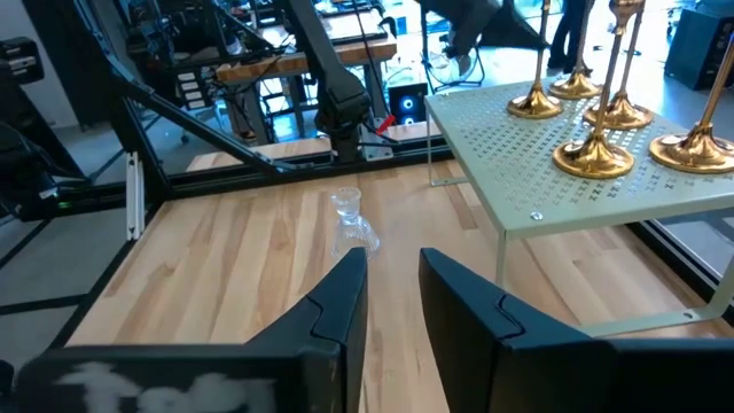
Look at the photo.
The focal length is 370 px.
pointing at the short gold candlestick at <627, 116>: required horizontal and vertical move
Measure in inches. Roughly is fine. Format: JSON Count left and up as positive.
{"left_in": -11, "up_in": 0}
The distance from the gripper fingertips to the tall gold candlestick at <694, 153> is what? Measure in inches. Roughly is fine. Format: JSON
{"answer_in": 14}
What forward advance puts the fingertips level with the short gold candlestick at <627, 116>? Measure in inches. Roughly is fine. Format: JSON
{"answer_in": 12}
